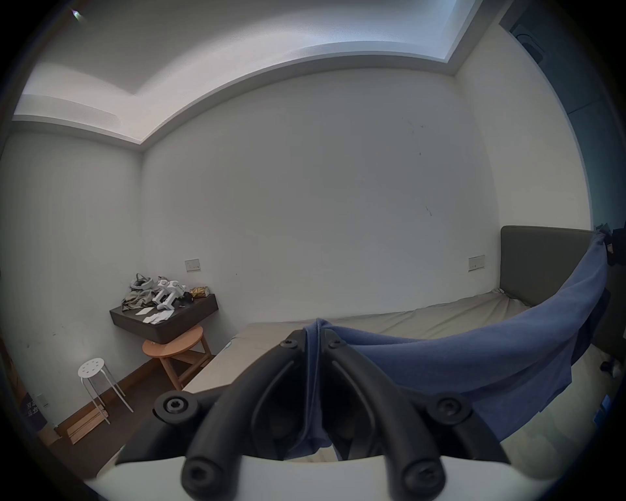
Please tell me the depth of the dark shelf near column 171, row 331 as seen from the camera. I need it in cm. 83.9 cm.
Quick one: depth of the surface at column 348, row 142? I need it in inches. 41.0 in.
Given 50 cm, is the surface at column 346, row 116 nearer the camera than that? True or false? False.
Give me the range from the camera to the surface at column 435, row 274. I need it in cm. 105.3 cm.
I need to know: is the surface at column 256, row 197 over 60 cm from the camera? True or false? True.
